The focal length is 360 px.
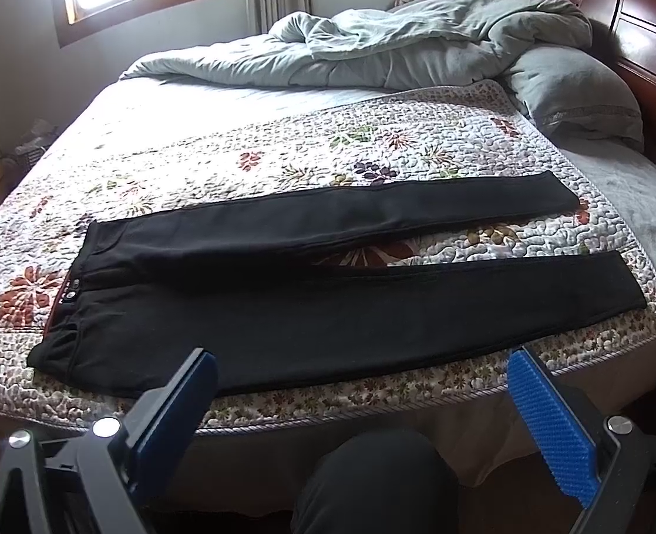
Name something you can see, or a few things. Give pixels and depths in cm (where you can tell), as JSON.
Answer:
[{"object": "floral quilt", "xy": [303, 145], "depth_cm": 77.2}, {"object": "dark-clad knee", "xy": [374, 492]}]

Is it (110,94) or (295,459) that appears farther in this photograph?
(110,94)

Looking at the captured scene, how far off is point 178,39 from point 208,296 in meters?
2.171

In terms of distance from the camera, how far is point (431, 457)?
296 millimetres

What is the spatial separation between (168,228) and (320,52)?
79.5 centimetres

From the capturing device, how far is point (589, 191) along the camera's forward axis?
54.5cm

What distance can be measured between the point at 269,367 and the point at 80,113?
2665mm

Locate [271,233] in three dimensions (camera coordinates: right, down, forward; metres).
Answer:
(-0.085, -0.049, 0.539)

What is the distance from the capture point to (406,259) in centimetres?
49.2

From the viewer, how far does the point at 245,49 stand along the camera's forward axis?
4.213ft

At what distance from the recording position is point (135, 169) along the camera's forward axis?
81.4cm

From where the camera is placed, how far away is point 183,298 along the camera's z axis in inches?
18.56

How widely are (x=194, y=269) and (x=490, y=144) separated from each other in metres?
0.637

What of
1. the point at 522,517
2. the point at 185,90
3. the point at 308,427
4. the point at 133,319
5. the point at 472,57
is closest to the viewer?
the point at 308,427

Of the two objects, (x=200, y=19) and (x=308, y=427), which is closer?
(x=308, y=427)

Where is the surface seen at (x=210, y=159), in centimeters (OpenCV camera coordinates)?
(-28.0, -24.8, 79.2)

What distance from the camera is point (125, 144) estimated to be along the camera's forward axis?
3.161 ft

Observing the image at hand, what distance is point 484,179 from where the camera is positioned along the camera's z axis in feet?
1.972
